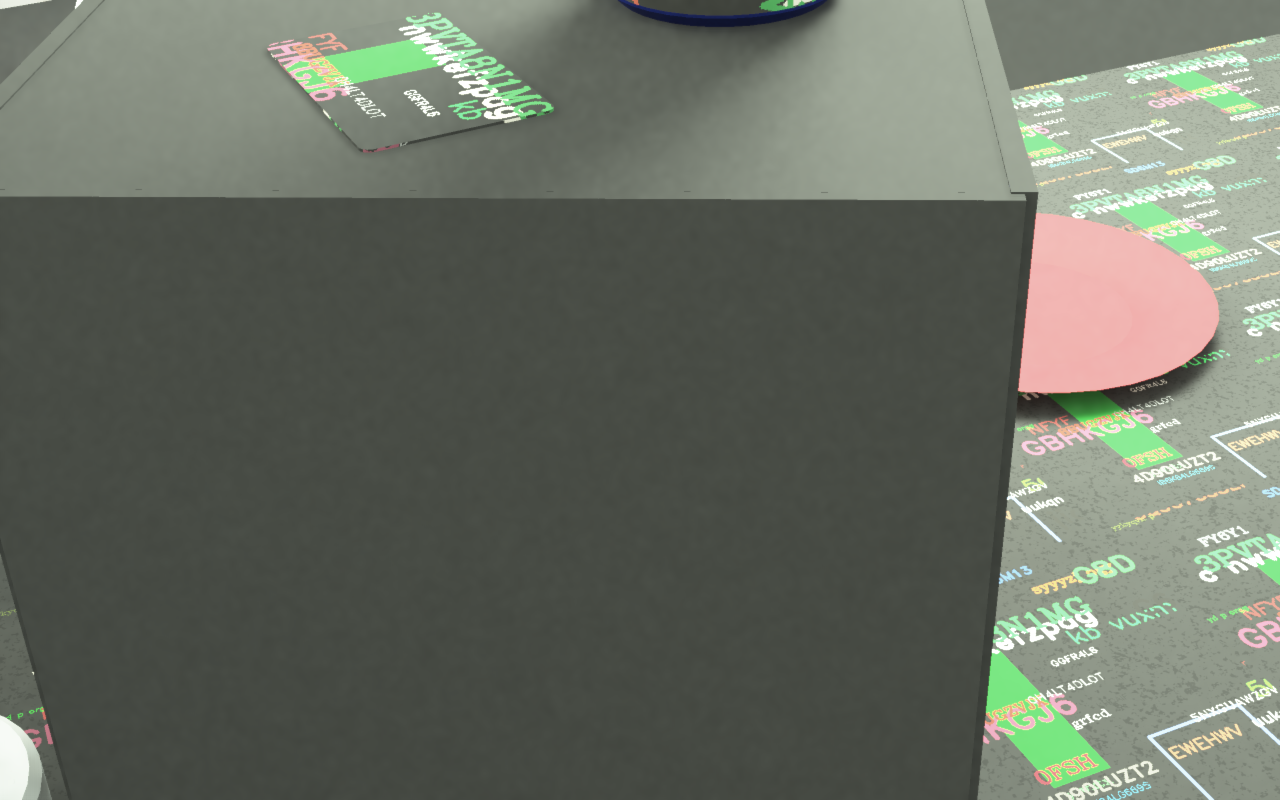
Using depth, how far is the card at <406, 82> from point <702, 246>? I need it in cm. 11.0 centimetres
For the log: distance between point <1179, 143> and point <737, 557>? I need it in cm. 84.6 centimetres
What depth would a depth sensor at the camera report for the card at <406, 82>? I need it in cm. 48.1 centimetres
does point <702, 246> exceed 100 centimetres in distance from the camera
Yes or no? No
